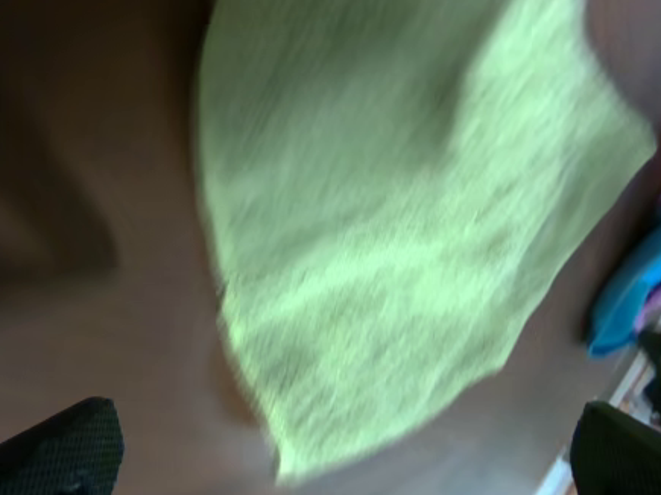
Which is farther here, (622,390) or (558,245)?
(622,390)

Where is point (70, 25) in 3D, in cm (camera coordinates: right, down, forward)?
(-4.8, -4.1, 9.2)

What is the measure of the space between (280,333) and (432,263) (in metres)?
0.07

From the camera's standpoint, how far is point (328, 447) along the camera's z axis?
218 mm

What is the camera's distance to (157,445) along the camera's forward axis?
0.16 m

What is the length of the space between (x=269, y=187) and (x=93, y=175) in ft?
0.15

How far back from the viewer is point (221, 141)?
0.12m

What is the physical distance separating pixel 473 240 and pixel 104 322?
14.4 cm

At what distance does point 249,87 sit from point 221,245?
0.141 feet

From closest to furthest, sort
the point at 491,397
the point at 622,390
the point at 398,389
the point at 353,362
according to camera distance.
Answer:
the point at 353,362
the point at 398,389
the point at 491,397
the point at 622,390

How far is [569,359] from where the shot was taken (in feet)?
1.88

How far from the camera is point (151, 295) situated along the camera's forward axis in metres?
0.13

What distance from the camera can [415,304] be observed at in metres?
0.21

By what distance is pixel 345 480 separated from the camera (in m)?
0.28

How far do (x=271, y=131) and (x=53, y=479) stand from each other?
0.293 ft

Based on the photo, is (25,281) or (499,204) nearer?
(25,281)

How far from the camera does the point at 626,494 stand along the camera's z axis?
77mm

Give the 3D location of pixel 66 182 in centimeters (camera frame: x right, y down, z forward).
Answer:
(-5.5, -1.4, 10.4)

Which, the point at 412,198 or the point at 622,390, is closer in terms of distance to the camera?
the point at 412,198

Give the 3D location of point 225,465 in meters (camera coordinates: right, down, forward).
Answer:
(-0.041, 0.085, 0.191)

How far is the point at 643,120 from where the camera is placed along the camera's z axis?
0.36 m

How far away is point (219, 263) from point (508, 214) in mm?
130

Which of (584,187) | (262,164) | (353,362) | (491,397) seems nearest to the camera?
(262,164)
